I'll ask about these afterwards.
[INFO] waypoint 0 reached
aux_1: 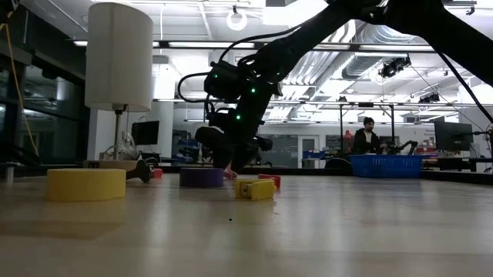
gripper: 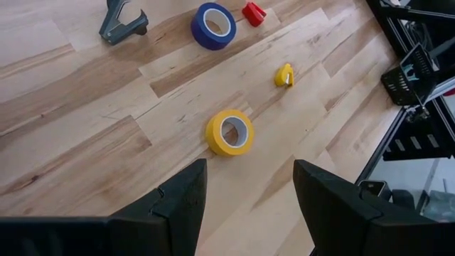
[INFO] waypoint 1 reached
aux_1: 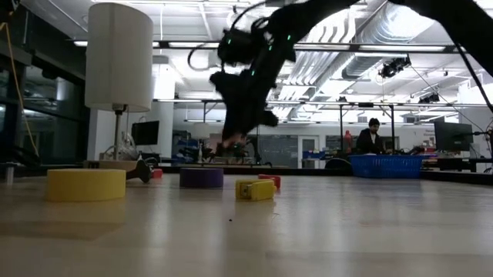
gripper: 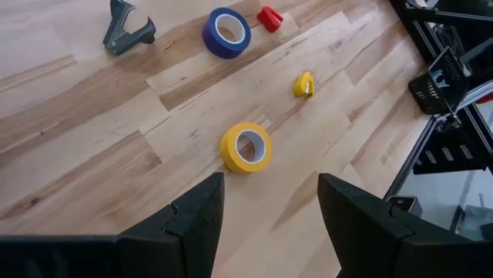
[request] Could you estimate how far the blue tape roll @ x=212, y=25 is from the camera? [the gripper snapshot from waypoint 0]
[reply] Relative to the camera, the blue tape roll @ x=212, y=25 sits at a depth of 356 mm.
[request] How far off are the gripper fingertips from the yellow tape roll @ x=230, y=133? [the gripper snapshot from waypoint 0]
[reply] The distance separating the yellow tape roll @ x=230, y=133 from the fingertips is 223 mm.
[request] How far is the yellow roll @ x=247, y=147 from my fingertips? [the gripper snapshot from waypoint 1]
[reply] The gap from the gripper tips to the yellow roll @ x=247, y=147 is around 225 mm.
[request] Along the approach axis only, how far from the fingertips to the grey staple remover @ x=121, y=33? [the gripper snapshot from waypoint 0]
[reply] The gripper's remaining advance to be level with the grey staple remover @ x=121, y=33 is 200 mm.
